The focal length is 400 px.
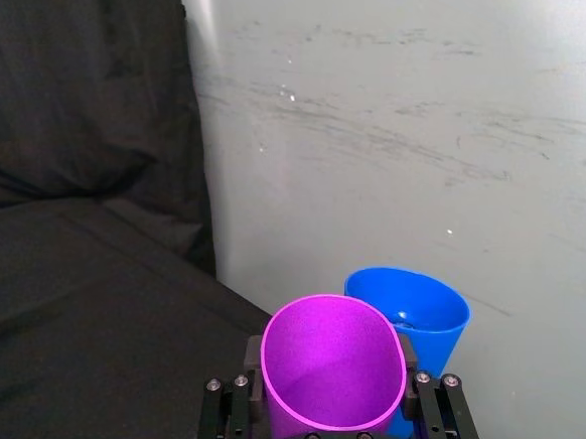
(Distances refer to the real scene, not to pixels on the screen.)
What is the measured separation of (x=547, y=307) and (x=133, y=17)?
2.417 ft

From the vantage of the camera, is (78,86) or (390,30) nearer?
(390,30)

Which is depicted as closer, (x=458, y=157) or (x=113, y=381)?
(x=113, y=381)

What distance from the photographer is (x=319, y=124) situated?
67.0 cm

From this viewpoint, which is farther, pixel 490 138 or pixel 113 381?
pixel 490 138

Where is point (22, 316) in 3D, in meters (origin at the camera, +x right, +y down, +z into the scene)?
(-0.304, 0.109, 0.446)

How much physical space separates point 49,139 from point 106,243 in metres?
0.208

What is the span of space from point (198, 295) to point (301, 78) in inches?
15.65

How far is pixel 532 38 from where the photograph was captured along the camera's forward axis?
42.0 centimetres

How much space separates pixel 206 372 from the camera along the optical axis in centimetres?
38.1

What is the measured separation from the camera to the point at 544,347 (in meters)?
0.516

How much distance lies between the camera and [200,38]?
0.818m

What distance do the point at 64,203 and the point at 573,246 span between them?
777mm

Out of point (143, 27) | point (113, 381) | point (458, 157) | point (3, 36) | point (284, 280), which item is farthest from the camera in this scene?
point (284, 280)

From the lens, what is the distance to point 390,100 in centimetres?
56.2

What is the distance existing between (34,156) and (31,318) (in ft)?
1.062

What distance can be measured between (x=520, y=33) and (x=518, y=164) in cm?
14.5

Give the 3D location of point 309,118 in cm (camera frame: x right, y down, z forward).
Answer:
(2.9, -17.4, 68.2)

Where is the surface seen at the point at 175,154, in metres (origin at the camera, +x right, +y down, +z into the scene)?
(-0.217, -0.120, 0.737)

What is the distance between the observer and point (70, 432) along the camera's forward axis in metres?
0.323

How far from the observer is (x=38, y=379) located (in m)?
0.370

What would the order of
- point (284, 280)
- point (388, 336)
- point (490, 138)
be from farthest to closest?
1. point (284, 280)
2. point (490, 138)
3. point (388, 336)

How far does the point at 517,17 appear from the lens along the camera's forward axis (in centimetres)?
42.3
